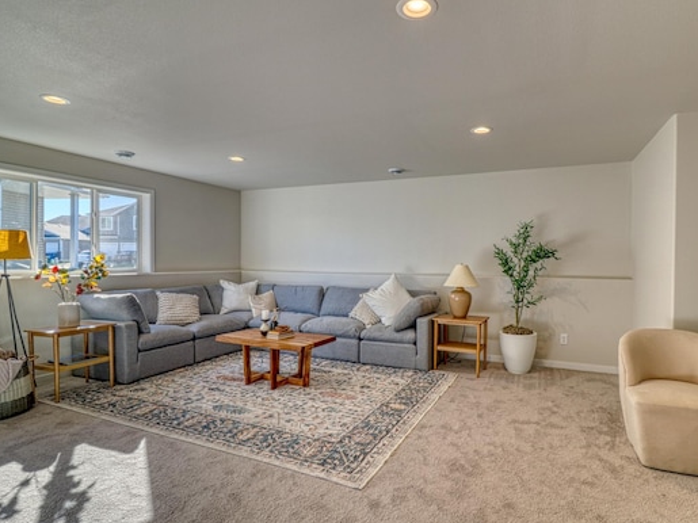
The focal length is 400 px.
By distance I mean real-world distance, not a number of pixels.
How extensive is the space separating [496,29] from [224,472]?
2.80 meters

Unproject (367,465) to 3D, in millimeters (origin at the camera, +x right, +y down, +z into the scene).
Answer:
(121, 1241, 2441)

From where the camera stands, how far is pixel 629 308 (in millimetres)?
4308

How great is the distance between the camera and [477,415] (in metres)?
3.21

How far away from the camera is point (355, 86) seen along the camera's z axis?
2.62 m

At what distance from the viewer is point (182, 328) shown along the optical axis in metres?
4.77

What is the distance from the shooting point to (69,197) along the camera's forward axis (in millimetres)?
4817

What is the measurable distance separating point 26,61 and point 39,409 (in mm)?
2694

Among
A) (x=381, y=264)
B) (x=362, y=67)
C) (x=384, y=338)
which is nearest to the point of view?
(x=362, y=67)

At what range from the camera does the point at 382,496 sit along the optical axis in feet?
6.96

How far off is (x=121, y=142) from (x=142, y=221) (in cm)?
162

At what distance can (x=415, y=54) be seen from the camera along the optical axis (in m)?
2.19

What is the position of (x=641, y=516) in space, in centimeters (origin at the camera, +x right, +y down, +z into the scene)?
(145, 126, 189)

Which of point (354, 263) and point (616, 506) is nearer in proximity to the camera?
point (616, 506)

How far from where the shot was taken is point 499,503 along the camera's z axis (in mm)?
2031

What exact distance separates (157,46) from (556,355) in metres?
4.80

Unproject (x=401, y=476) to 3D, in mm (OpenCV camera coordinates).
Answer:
(311, 1246, 2314)

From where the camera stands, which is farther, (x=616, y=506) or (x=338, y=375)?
(x=338, y=375)

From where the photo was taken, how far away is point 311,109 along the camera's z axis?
10.1 ft

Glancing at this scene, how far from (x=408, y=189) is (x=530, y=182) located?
159cm

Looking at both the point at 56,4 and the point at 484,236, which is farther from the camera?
the point at 484,236

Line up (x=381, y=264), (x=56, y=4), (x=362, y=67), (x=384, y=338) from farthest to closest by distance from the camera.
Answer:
(x=381, y=264) → (x=384, y=338) → (x=362, y=67) → (x=56, y=4)

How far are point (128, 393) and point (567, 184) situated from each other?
5.14m
